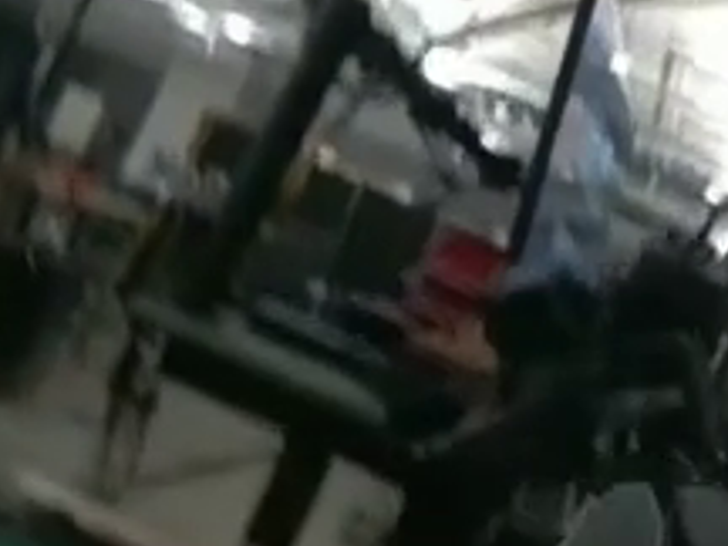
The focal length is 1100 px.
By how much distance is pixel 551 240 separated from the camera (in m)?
1.08

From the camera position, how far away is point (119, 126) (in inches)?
201.33

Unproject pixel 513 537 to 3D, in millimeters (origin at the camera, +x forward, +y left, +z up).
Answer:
(725, -102, -179)

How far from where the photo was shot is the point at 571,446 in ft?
1.76

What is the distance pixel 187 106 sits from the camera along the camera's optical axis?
5088 mm

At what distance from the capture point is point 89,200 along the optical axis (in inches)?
201.24

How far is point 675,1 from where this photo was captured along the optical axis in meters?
4.43

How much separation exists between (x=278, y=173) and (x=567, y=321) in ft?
2.26

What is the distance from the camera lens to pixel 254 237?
1.23m

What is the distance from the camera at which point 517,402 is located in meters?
0.54

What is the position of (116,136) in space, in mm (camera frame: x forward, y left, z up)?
(5110, 1047, 588)

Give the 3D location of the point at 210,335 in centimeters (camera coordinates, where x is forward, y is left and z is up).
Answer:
(118.2, 15.2, -6.7)

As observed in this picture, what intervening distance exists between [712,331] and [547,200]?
1.607 ft

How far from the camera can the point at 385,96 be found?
1.35 metres

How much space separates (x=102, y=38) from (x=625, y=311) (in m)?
4.82

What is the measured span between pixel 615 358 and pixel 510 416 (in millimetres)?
96
